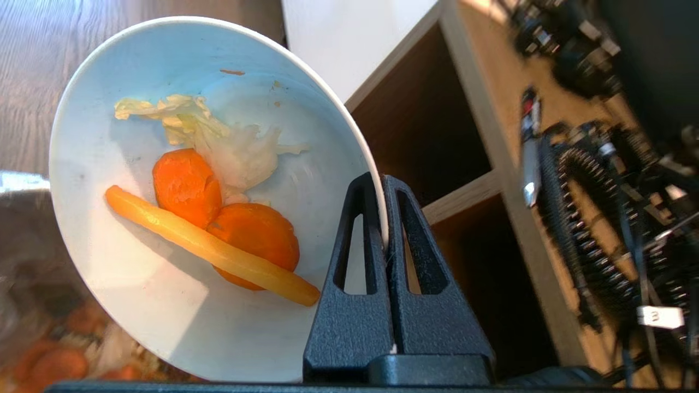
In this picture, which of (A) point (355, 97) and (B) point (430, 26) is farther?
(A) point (355, 97)

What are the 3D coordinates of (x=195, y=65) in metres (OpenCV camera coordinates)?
(-0.054, -0.046, 0.120)

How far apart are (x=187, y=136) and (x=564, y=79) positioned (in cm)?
36.4

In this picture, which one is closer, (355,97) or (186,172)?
(186,172)

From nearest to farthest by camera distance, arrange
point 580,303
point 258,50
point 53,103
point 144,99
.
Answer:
point 258,50
point 144,99
point 580,303
point 53,103

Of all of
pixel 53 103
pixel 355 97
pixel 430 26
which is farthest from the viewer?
pixel 53 103

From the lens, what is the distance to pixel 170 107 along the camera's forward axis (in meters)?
0.134

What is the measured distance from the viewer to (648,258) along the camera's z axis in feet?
0.920

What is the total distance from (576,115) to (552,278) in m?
0.203

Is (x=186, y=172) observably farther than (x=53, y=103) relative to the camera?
No

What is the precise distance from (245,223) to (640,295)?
0.779ft

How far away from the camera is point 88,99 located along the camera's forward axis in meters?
0.113

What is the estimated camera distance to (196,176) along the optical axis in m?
0.143

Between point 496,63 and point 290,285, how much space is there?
24.8cm

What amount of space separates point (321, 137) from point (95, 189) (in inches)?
3.41

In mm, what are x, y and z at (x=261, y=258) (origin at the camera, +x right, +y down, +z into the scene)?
(-38, 25, 145)

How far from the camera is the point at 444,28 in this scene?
30.1cm

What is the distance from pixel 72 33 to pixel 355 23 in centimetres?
48.9

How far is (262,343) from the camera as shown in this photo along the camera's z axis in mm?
144

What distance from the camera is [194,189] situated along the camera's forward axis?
0.144 metres

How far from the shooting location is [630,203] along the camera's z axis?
11.00 inches

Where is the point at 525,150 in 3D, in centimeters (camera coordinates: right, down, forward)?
(12.0, -3.3, 24.5)

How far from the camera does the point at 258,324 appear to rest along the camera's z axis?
0.151 meters
